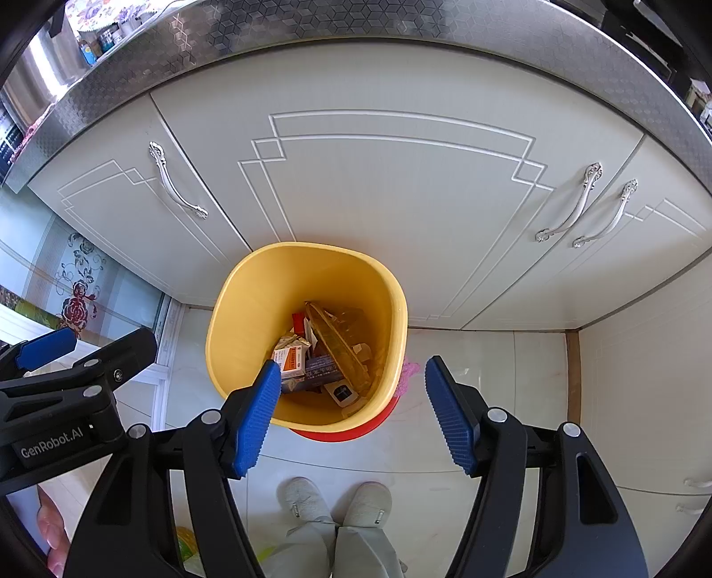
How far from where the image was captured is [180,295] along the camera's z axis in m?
0.691

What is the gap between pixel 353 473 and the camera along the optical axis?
625mm

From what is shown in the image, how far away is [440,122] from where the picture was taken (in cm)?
16.6

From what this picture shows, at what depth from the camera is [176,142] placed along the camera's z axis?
0.635ft

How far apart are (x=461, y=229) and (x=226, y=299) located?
292mm

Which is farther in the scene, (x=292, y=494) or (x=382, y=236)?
(x=292, y=494)

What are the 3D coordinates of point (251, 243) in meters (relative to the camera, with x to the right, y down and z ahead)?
(-0.153, -0.072, 0.380)

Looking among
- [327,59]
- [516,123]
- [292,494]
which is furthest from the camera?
[292,494]

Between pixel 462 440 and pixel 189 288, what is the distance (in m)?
0.720

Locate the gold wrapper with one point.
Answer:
(340, 344)

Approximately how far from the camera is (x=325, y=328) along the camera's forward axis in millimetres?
426

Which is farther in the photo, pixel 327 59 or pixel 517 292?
pixel 517 292

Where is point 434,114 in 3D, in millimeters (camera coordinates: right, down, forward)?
(57, -129, 162)

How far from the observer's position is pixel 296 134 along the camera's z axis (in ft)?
0.635

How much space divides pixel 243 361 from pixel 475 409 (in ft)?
1.152

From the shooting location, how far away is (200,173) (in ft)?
0.787

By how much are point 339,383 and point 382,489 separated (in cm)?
40.0

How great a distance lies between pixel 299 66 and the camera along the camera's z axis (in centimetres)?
13.2
